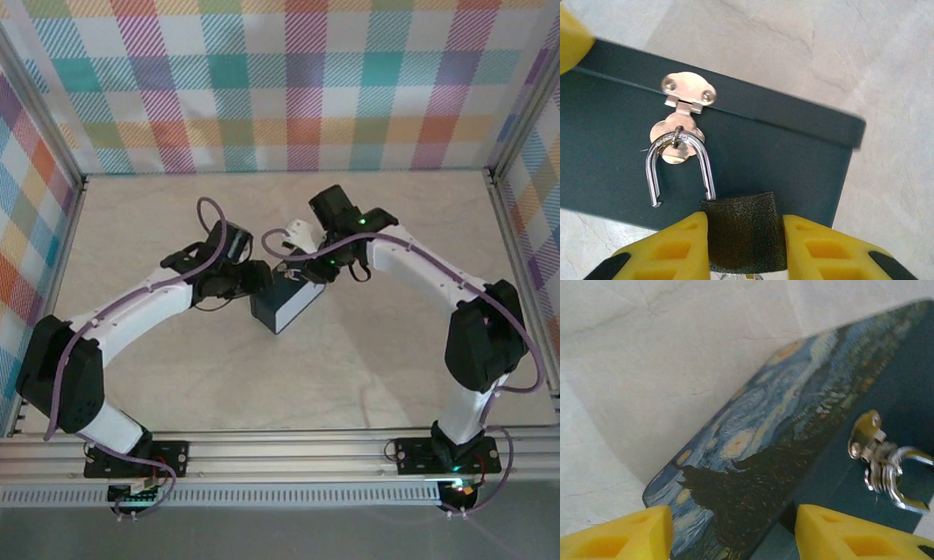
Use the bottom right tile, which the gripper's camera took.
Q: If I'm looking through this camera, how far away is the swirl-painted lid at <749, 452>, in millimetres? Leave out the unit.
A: 128
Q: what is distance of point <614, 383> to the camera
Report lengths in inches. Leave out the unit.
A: 7.2
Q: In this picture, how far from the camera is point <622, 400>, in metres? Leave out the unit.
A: 0.184
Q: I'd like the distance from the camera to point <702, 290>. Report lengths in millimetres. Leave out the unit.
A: 211
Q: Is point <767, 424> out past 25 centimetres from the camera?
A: No
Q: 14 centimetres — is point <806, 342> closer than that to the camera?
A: No
